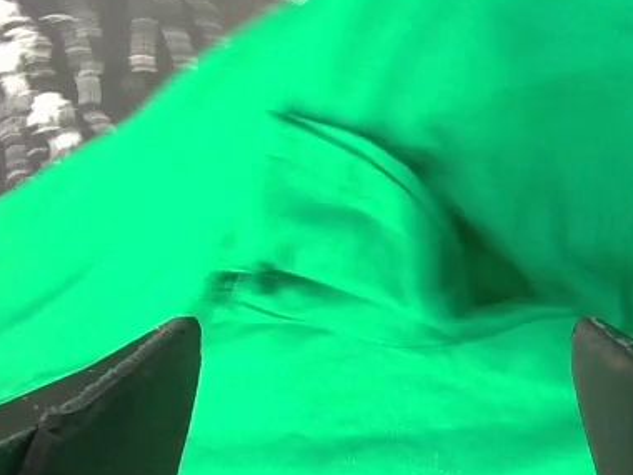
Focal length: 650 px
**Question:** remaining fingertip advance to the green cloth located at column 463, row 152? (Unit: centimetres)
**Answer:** 10.8 cm

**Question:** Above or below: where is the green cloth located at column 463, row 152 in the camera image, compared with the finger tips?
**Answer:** above

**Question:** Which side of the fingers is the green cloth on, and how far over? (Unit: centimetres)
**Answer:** right by 3.0 cm

